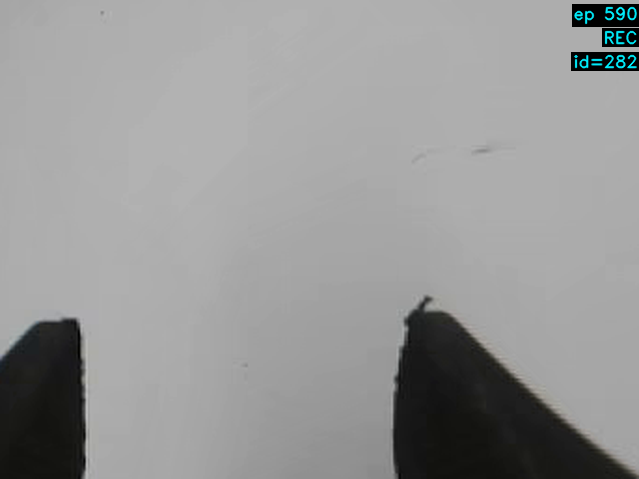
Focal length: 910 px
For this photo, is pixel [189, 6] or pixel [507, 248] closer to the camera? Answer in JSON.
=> {"answer": "pixel [507, 248]"}
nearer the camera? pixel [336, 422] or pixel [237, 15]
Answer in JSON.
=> {"answer": "pixel [336, 422]"}
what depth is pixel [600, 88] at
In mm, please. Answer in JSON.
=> {"answer_mm": 397}
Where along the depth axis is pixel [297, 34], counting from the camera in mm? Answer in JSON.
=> {"answer_mm": 408}
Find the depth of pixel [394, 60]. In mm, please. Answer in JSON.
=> {"answer_mm": 402}
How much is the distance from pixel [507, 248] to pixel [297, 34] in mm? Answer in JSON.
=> {"answer_mm": 136}
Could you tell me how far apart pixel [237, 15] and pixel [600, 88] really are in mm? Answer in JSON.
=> {"answer_mm": 162}
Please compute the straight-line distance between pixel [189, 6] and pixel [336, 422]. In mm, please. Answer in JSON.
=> {"answer_mm": 205}
